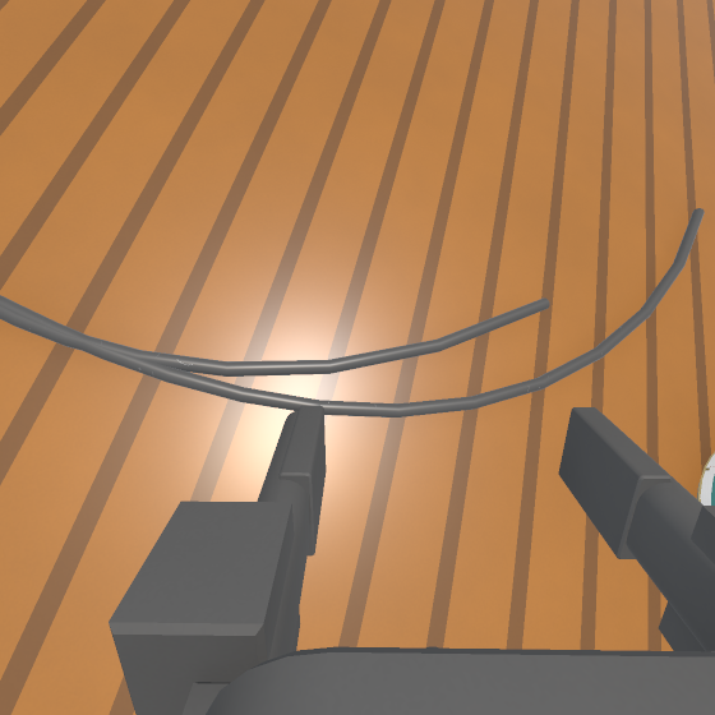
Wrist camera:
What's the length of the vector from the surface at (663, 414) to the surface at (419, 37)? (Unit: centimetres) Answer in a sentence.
The straight-line distance between the surface at (663, 414) and the surface at (419, 37) is 21.7 centimetres.
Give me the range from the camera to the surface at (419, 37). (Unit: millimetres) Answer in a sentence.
The camera is separated from the surface at (419, 37) by 218 millimetres.
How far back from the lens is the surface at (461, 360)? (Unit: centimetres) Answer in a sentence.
The surface at (461, 360) appears at a camera distance of 16.5 centimetres.
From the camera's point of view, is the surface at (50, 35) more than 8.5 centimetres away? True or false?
True.
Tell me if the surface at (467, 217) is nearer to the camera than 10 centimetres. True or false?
False.
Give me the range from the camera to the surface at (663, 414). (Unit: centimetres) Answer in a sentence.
The depth of the surface at (663, 414) is 18.1 centimetres.
